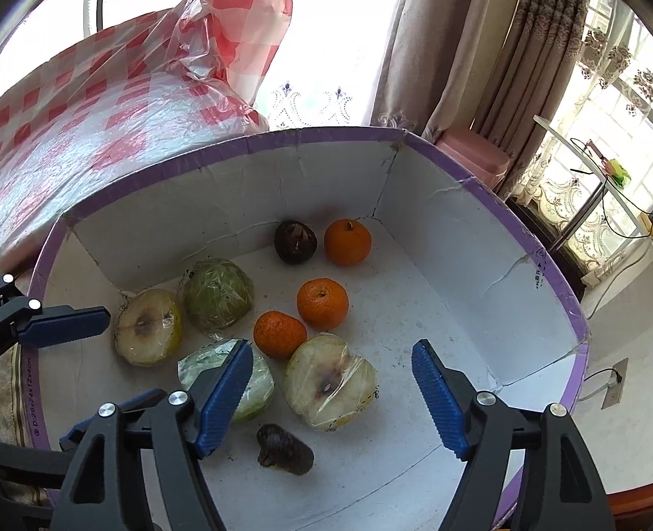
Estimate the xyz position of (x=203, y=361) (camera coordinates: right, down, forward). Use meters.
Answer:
(-0.083, 0.063, 0.158)

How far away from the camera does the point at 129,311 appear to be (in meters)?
0.170

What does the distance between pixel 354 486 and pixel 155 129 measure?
343mm

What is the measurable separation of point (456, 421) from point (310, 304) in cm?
14.8

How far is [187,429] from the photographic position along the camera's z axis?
6.0 centimetres

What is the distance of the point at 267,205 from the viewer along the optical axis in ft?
0.752

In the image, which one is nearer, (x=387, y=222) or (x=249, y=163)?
(x=249, y=163)

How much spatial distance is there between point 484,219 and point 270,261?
19.7cm

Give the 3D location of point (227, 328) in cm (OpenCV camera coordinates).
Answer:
(-8.3, 5.1, 20.6)

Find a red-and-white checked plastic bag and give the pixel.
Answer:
(114, 98)

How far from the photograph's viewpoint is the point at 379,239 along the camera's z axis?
28.7cm

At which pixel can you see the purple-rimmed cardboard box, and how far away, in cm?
(435, 154), 20.8 cm

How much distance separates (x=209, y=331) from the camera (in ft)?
0.652

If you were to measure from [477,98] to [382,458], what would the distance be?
1.406 m

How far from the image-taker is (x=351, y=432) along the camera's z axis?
17.1 cm

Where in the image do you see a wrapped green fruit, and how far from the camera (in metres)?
(218, 292), 0.191 metres

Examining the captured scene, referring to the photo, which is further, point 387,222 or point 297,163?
point 387,222

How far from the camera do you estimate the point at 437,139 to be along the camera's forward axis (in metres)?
0.881

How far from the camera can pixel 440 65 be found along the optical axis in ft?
2.180

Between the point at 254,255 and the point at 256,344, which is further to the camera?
the point at 254,255
